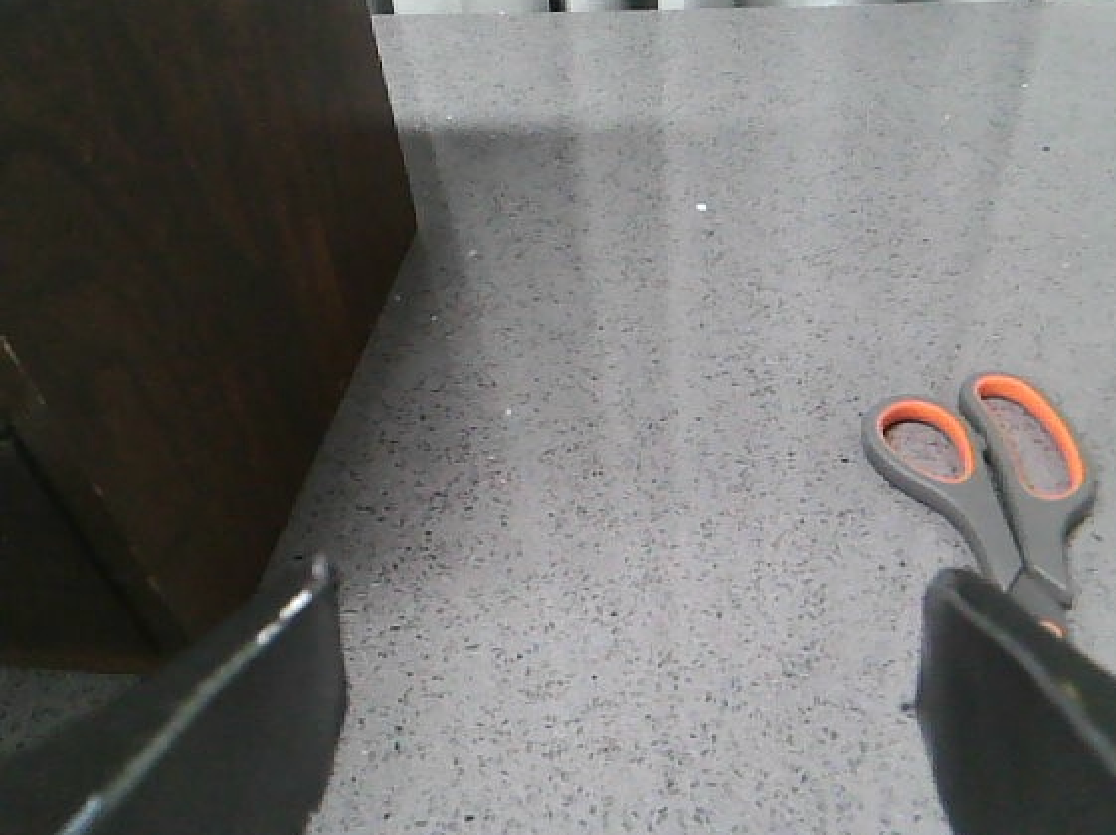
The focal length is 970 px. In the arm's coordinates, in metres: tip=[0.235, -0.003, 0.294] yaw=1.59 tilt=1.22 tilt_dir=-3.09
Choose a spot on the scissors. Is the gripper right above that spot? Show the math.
Scissors: at (1015, 525)
Going straight down, the gripper lands: below the picture
Gap right in the picture ≈ 0.113 m
Gap up in the picture ≈ 0.147 m
Picture right, in the arm's axes = (cos(yaw), sin(yaw)) = (cos(1.59), sin(1.59)) = (-0.019, 1.000)
Picture up, in the arm's axes = (-sin(yaw), cos(yaw)) = (-1.000, -0.019)
Move = gap right × picture right + gap up × picture up = 0.113 × (-0.019, 1.000) + 0.147 × (-1.000, -0.019) = (-0.149, 0.110) m
Goal = tip + move = (0.235, -0.003) + (-0.149, 0.110) = (0.086, 0.107) m
Distance to move = √((-0.149)² + 0.110²) = 0.185 m
Lined up (within 0.02 m)? 0.185 ≥ 0.02, so no
